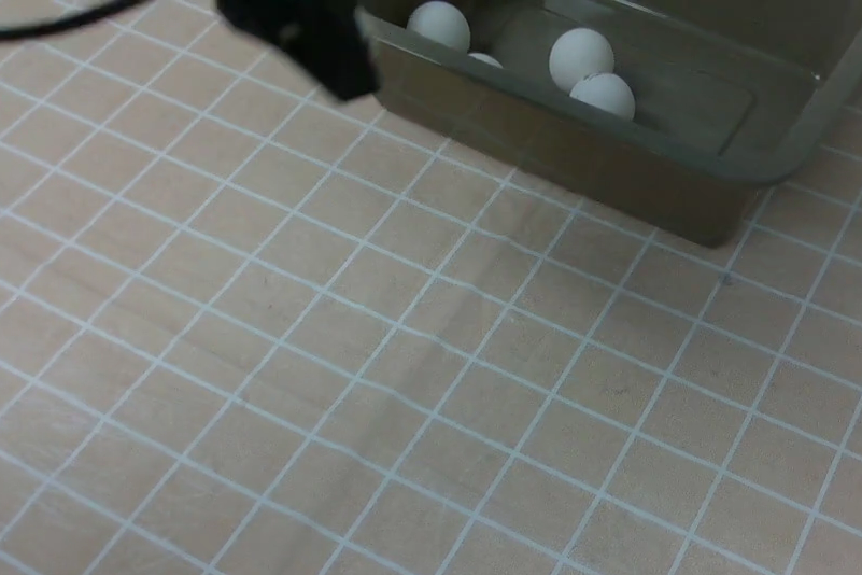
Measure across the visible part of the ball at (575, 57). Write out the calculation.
Actual span ≈ 3.8 cm
Endpoints: (550, 70), (607, 43)
Span in the image = √((607 − 550)² + (70 − 43)²) = 63 px
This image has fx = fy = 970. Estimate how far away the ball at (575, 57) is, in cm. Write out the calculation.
Depth = focal length × actual span / span in the image = 970 × 3.8 / 63 = 58.5 cm
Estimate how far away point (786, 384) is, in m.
0.514
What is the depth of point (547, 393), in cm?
50.8
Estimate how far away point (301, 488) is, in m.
0.477
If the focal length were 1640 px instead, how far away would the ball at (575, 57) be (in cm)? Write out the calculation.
Depth = focal length × actual span / span in the image = 1640 × 3.8 / 63 = 98.9 cm
